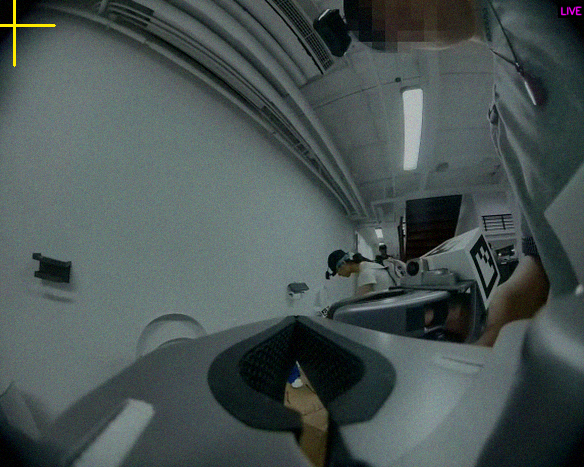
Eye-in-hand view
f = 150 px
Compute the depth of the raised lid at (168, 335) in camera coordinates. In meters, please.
about 0.43m
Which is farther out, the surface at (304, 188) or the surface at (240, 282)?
the surface at (304, 188)
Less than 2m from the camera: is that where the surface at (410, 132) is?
yes
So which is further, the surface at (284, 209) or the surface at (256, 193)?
the surface at (284, 209)
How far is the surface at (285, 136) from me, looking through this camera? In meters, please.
about 1.44m
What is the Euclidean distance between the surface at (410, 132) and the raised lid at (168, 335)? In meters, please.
about 2.16m
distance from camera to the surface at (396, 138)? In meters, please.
about 1.42m
